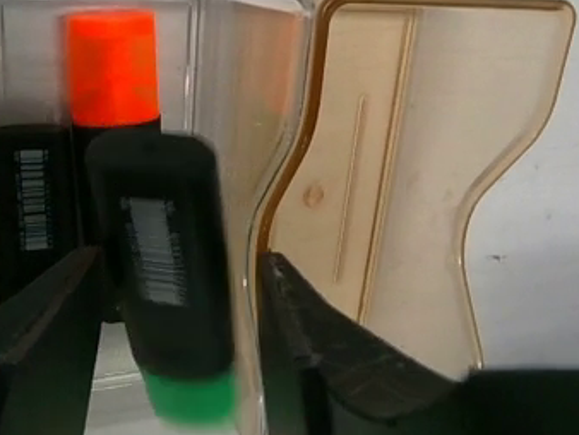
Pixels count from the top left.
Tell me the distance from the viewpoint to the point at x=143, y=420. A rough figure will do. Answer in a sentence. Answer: It's 11 inches away.
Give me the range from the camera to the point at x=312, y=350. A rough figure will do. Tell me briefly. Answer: Looks like 4 inches.
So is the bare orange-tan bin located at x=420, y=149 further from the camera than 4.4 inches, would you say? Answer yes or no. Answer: yes
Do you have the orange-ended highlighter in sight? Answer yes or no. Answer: yes
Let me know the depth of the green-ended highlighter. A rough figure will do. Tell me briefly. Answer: 5 inches.
